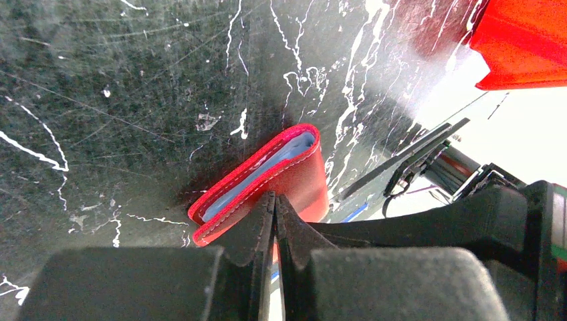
What is the Euclidean distance from the gripper fingertips to the small red stitched folding wallet at (282, 170)? Answer in cm. -> 2.0
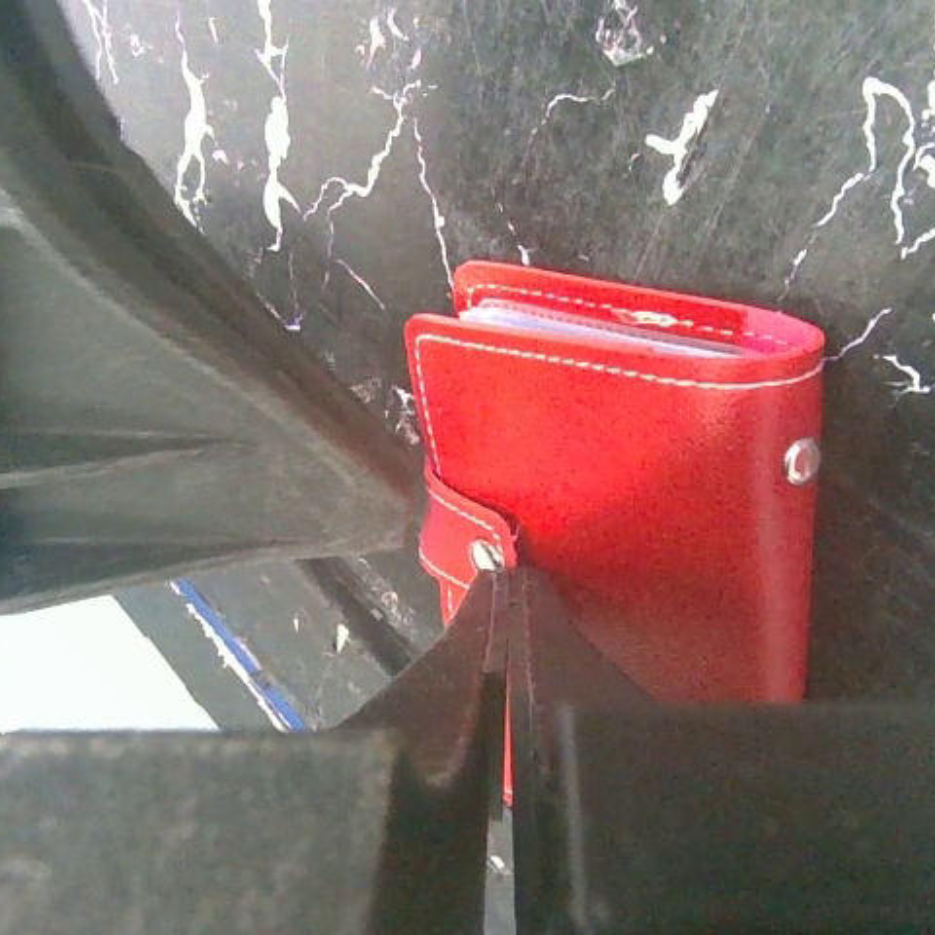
What is the Euclidean distance from the gripper fingertips to the small red stitched folding wallet at (622, 398)? Answer in cm. -> 4.6
